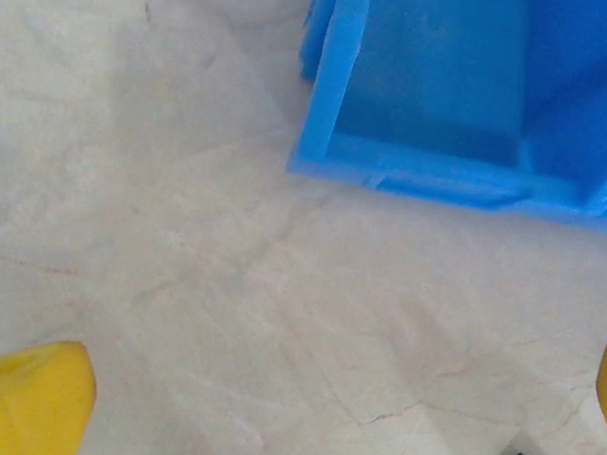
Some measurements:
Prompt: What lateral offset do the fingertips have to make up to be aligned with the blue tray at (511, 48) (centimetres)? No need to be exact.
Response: Probably 11cm to the right.

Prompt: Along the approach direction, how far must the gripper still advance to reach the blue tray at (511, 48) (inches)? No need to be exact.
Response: About 10in along the axis.

